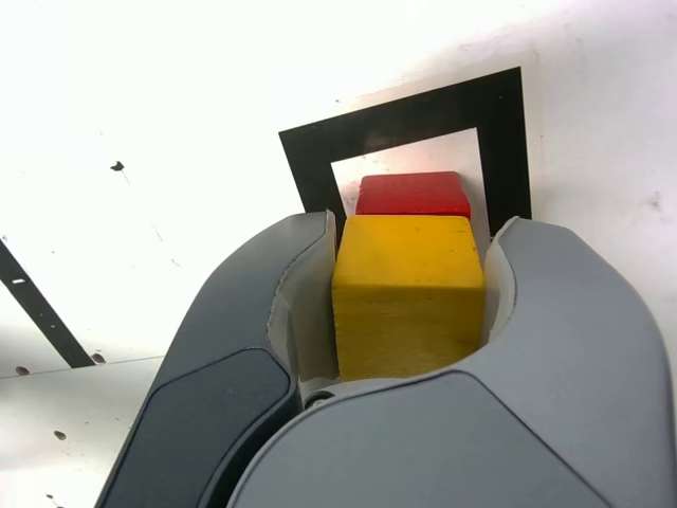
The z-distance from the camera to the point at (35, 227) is 216 millimeters.
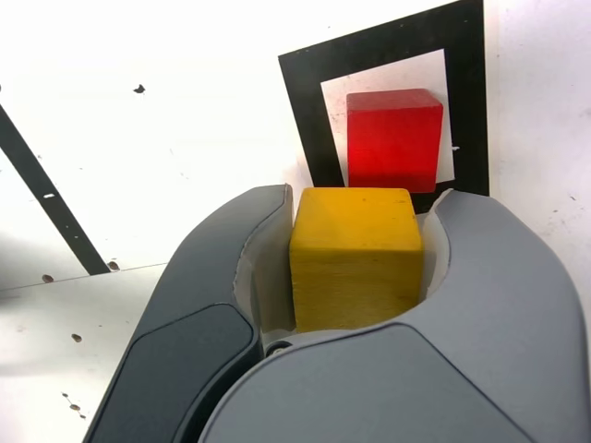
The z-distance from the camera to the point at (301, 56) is 182 millimeters.
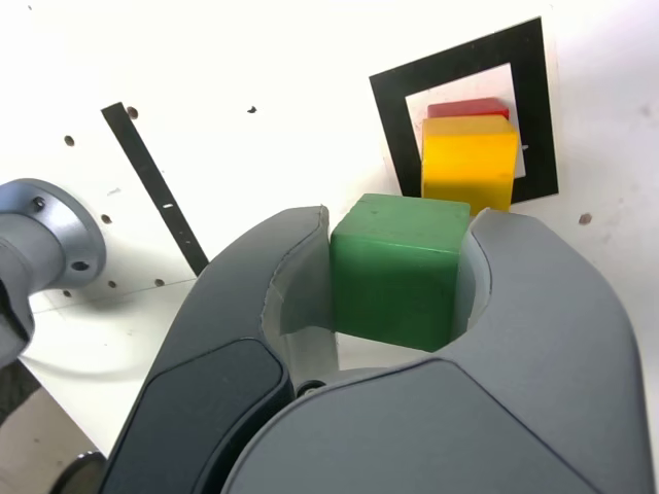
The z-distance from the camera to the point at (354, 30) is 235 millimeters.
